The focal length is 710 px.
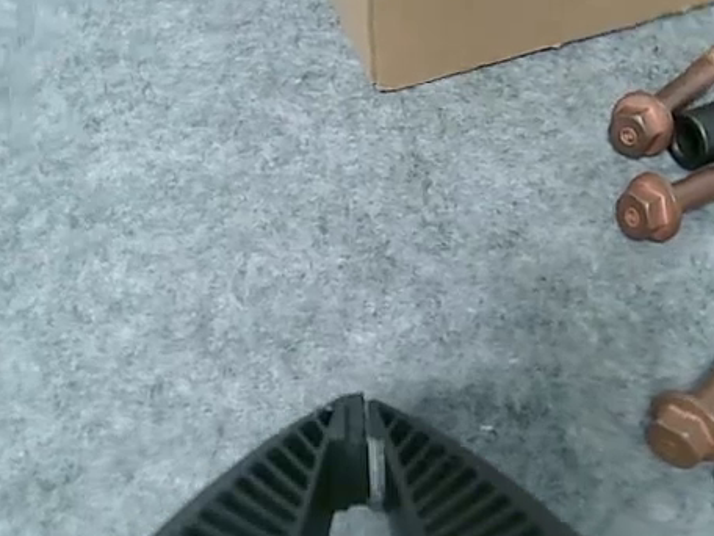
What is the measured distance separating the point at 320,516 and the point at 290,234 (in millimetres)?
117

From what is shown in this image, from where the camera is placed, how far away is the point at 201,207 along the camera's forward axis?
0.721ft

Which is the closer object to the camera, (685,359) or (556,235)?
(685,359)

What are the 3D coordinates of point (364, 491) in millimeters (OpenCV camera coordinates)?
(1, 38, 119)

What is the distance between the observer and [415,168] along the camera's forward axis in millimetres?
224

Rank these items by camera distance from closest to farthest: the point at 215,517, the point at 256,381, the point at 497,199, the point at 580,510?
1. the point at 215,517
2. the point at 580,510
3. the point at 256,381
4. the point at 497,199

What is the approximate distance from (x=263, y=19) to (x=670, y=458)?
0.198 meters

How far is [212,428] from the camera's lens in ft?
0.605

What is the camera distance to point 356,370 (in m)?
0.191

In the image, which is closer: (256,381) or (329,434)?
(329,434)

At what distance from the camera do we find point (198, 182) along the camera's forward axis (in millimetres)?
225

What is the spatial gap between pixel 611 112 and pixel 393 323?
98 millimetres

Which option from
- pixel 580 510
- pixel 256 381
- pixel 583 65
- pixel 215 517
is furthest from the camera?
pixel 583 65

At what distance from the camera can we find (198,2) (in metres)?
0.267

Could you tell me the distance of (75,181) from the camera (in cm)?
22.7

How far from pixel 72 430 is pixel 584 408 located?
133mm

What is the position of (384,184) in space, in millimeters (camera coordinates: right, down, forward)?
(9, -26, 222)

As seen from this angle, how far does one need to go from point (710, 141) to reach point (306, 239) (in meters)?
0.124

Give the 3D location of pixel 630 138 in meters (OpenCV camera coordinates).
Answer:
(0.085, -0.040, 0.216)

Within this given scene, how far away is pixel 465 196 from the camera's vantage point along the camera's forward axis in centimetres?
21.8

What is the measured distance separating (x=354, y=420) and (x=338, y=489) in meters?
0.012

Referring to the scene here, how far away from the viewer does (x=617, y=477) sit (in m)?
0.173

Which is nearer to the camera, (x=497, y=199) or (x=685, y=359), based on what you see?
(x=685, y=359)
